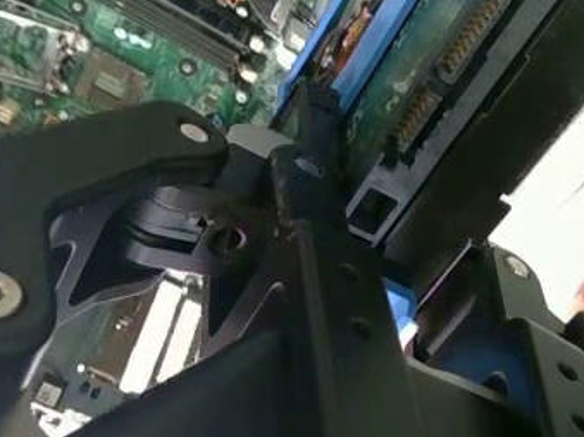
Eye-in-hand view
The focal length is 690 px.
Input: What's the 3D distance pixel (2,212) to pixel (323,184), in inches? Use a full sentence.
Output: The 3D distance between pixel (2,212) and pixel (323,184) comes to 2.1in.
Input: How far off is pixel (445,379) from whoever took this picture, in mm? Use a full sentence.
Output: The estimated depth of pixel (445,379) from the camera is 90mm.
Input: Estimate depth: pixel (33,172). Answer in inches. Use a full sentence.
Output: Pixel (33,172) lies at roughly 3.4in from the camera.
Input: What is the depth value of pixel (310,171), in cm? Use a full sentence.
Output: The z-distance from the camera to pixel (310,171) is 11.7cm.
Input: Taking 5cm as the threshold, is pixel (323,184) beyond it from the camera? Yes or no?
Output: yes
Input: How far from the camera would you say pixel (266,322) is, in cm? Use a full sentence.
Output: Pixel (266,322) sits 9.2cm from the camera.
